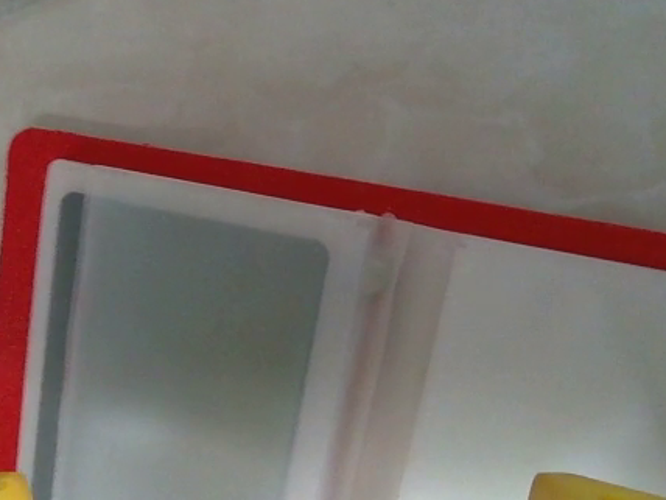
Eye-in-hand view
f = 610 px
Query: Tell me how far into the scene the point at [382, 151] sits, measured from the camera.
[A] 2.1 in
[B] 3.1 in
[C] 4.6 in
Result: [C]
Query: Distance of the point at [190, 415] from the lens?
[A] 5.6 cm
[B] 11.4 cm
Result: [B]
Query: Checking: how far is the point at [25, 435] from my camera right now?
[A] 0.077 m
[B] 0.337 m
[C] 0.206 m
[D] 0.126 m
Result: [D]
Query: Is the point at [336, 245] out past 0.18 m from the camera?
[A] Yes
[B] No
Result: [B]
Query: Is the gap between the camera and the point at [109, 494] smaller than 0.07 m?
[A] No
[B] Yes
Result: [A]
